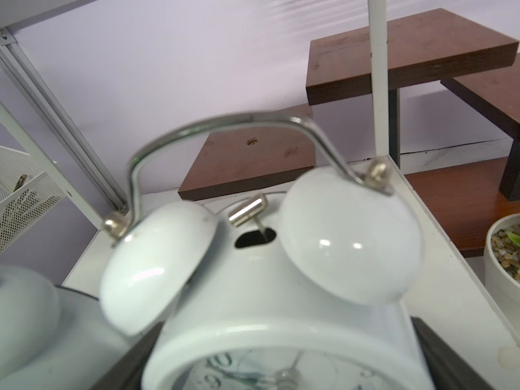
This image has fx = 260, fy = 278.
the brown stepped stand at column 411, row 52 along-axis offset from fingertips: 172 mm
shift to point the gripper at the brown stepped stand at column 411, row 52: 101 mm to the right, 85 mm up
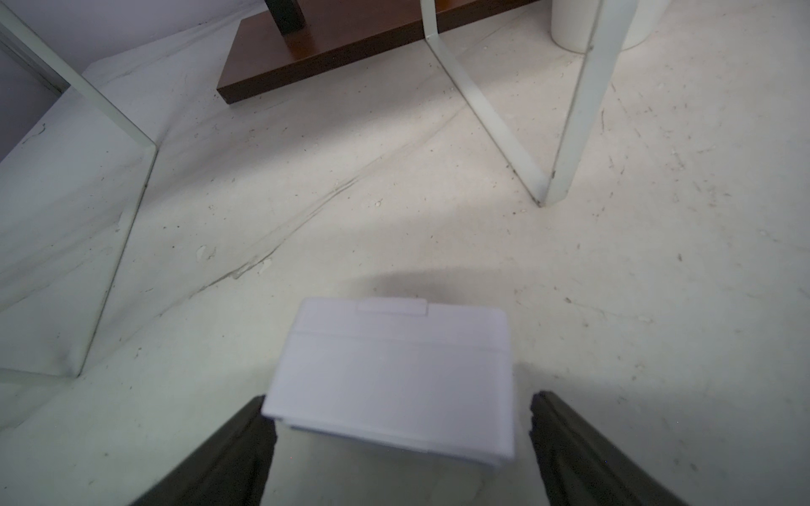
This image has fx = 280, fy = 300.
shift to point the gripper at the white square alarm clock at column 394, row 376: 2 mm to the left, 32 mm up
